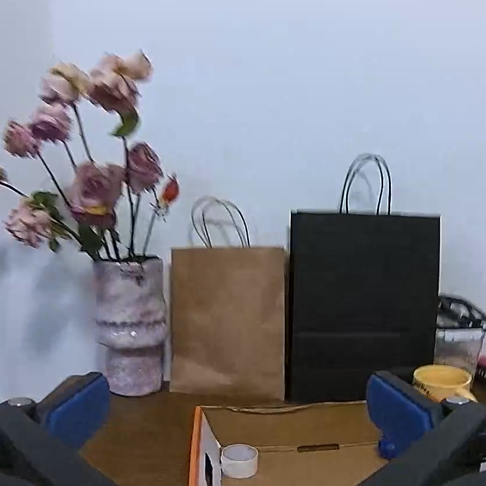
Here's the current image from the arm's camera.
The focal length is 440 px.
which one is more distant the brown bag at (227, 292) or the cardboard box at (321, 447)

The brown bag.

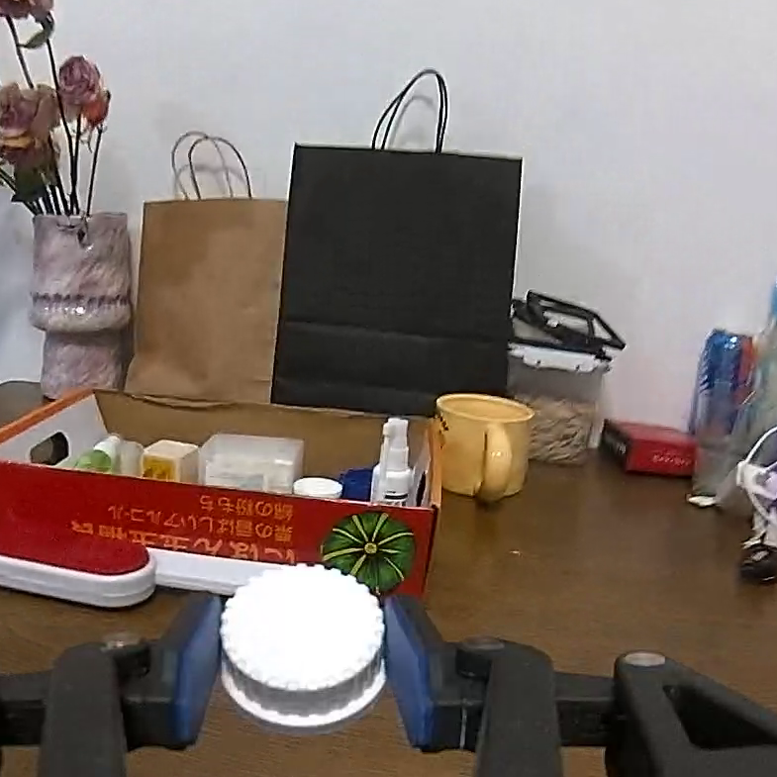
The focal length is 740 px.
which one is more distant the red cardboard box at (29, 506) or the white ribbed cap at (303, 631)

The red cardboard box.

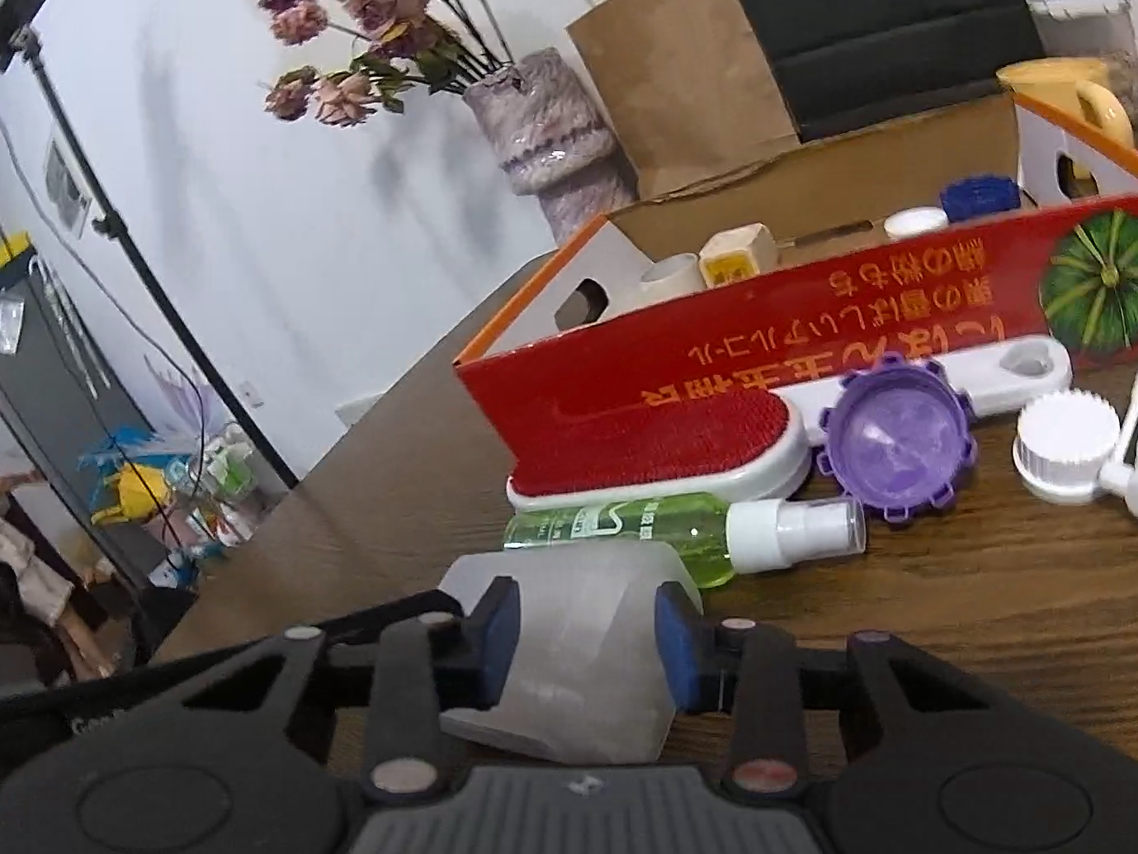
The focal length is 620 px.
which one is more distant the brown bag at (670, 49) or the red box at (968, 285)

The brown bag.

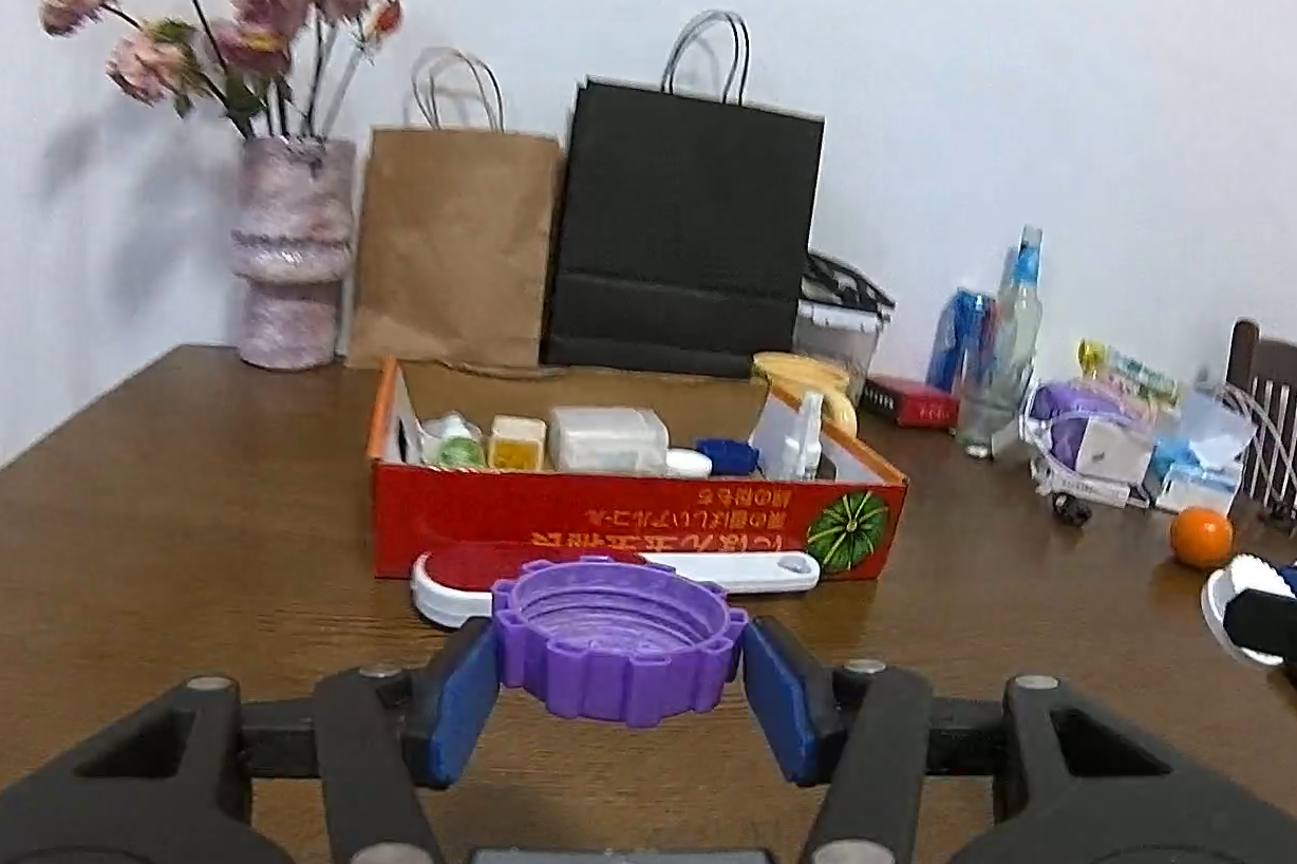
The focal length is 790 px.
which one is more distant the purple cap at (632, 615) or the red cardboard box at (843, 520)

The red cardboard box.

